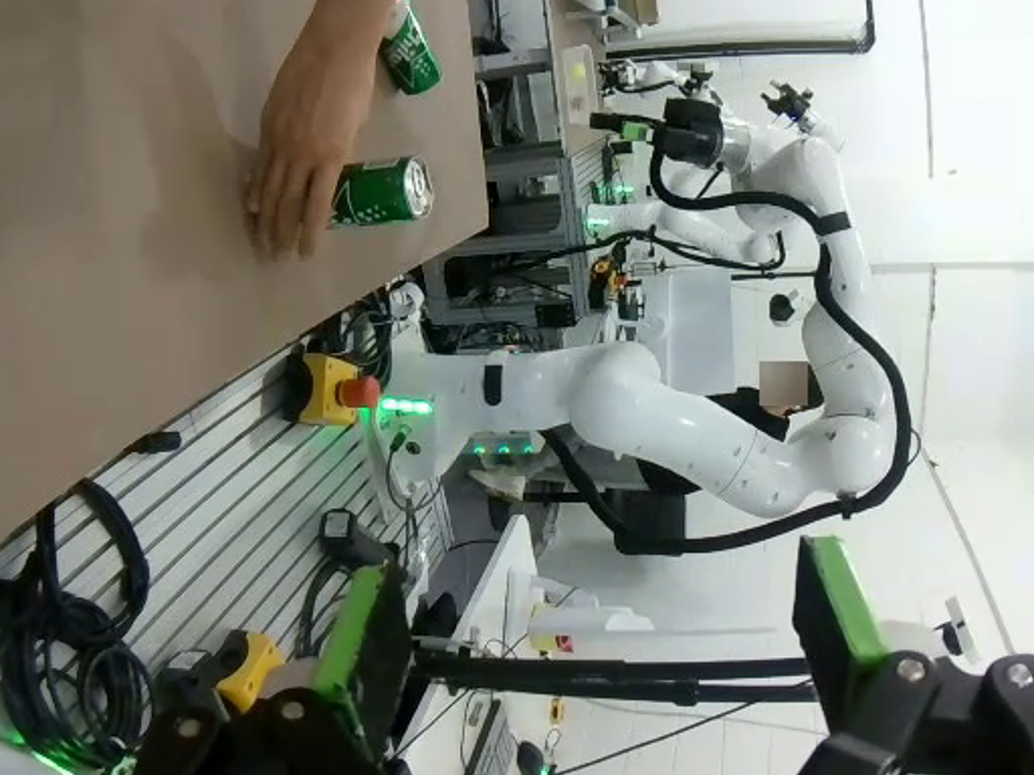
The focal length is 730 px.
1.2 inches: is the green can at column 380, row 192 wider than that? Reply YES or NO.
YES
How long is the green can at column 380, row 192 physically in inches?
3.1
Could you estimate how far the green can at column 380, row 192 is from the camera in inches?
21.4
